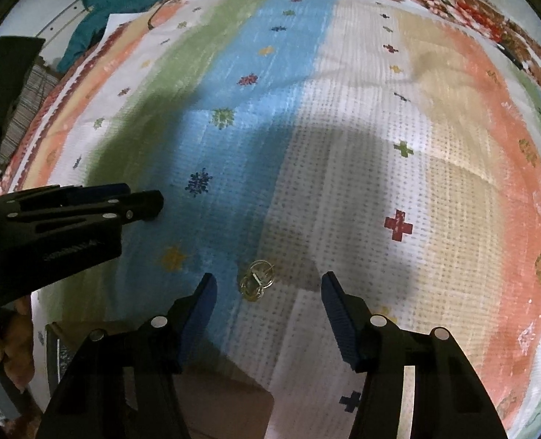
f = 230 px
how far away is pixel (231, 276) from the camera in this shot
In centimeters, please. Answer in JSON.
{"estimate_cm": 13.4}
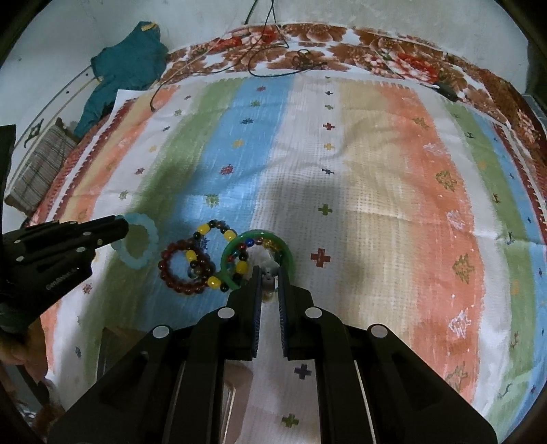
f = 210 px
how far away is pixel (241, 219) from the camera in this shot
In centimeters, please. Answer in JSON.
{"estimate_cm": 24.5}
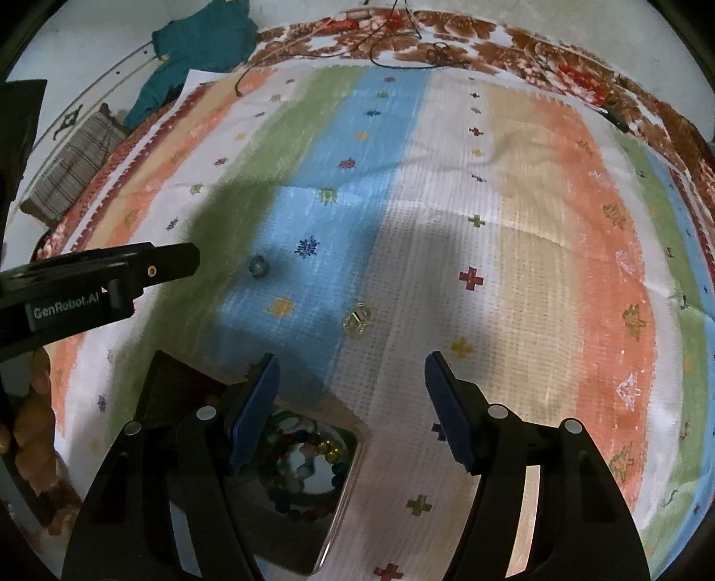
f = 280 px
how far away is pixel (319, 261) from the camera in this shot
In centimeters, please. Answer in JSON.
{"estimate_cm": 22.7}
